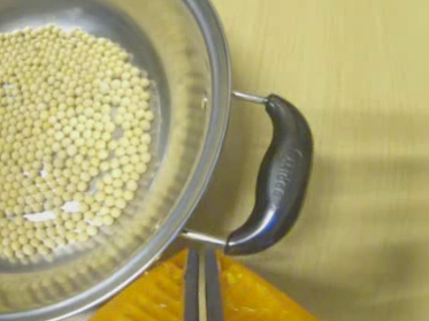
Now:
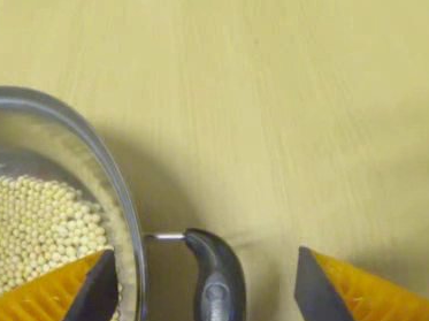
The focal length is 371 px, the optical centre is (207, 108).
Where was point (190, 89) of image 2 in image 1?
[262, 3]
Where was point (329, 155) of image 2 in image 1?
[368, 98]
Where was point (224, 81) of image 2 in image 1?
[296, 7]
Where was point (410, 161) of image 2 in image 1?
out of view
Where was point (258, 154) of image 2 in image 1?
[306, 75]
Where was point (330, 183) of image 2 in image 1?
[362, 121]
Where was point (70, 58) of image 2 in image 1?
out of view
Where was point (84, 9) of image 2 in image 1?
out of view
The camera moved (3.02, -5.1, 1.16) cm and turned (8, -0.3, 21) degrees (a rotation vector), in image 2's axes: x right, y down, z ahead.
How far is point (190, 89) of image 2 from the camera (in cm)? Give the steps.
In image 1: (262, 3)
Lens distortion: too large to triangulate
Estimated depth ≈ 30.0 cm
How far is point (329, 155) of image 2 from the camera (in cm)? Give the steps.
In image 1: (368, 98)
Lens distortion: too large to triangulate
Estimated depth ≈ 23.8 cm
